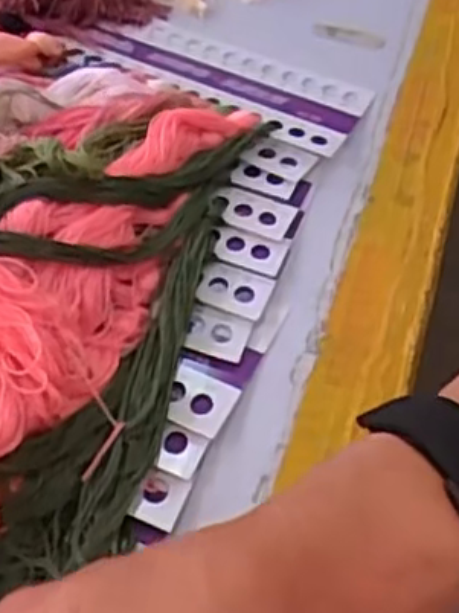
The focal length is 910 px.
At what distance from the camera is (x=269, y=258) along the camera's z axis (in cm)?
46.1

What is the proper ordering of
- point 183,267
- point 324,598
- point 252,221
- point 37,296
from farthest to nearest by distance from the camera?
point 252,221 → point 183,267 → point 37,296 → point 324,598

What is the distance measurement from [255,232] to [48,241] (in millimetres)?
121

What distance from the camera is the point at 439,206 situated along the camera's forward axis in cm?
50.5

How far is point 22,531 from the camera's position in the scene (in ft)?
1.147

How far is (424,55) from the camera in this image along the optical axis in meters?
0.596

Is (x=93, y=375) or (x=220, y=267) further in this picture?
(x=220, y=267)

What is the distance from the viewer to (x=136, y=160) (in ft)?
1.527

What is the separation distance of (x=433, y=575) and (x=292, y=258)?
20.3 cm

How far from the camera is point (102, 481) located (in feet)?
1.198

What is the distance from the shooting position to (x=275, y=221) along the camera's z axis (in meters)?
0.481

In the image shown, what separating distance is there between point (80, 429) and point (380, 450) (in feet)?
0.428

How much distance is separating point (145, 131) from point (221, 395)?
0.525 ft

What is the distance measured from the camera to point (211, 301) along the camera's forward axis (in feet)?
1.442

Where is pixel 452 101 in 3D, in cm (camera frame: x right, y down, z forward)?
(13.8, -12.7, 56.5)

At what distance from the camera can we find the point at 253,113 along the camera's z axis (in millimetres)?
526

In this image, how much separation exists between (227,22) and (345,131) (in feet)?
0.472

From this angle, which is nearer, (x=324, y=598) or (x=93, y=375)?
(x=324, y=598)

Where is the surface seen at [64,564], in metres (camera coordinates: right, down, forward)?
(-0.062, 0.096, 0.347)

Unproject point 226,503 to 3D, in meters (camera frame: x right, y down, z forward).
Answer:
(-0.002, 0.080, 0.382)

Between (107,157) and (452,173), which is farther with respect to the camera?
(452,173)

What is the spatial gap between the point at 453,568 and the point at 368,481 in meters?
0.036

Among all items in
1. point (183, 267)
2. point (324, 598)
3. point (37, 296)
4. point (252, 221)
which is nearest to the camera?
point (324, 598)
